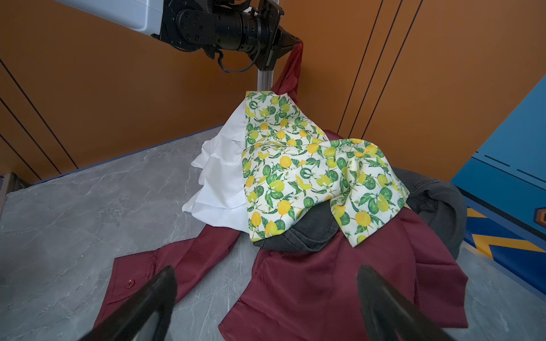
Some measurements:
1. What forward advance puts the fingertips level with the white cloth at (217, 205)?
Approximately 22.2 cm
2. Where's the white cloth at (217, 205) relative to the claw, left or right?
Left
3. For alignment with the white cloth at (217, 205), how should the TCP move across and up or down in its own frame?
Left 8.9 cm, down 13.3 cm
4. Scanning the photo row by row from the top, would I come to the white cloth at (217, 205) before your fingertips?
Yes
